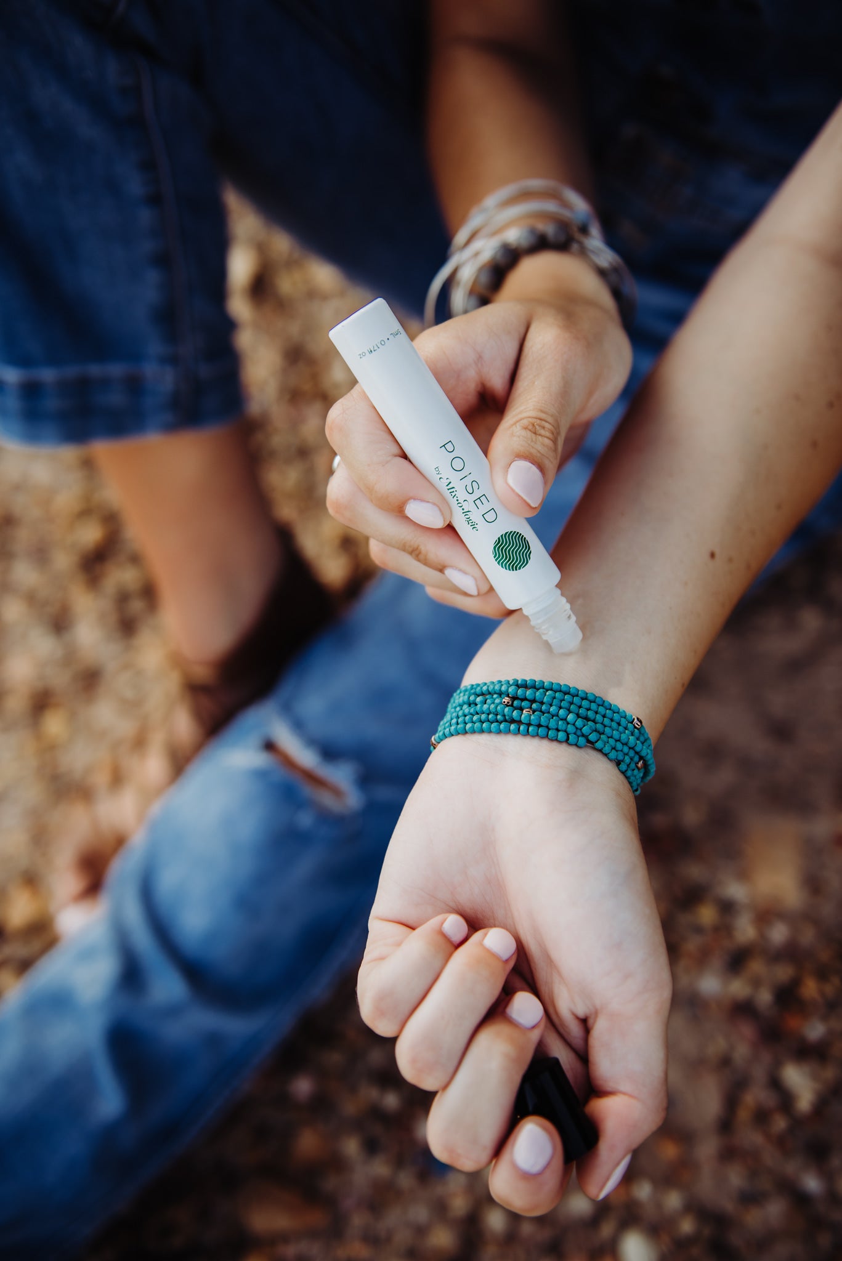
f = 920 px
[request] Between the silver bangle bracelet near [515, 242] and the turquoise beaded bracelet near [553, 721], how far is it in mm?
[reply] 174 mm
[request] Please report the distance between the lens and the black bottle cap. (in mm)
[reply] 246 mm
[request] am i right that the turquoise beaded bracelet near [553, 721] is further from camera than the silver bangle bracelet near [515, 242]
Answer yes or no.
[reply] no
[request] Between the spot at pixel [523, 981] and the black bottle cap near [555, 1106], what's the distance in mm?
[reply] 35 mm
[request] What's the distance between the spot at pixel [318, 37] and the spot at pixel [210, 834] in mm?
[reply] 343 mm
[request] Which of these is closer to the viewer: the spot at pixel [523, 981] or the spot at pixel [210, 834]?
[reply] the spot at pixel [523, 981]
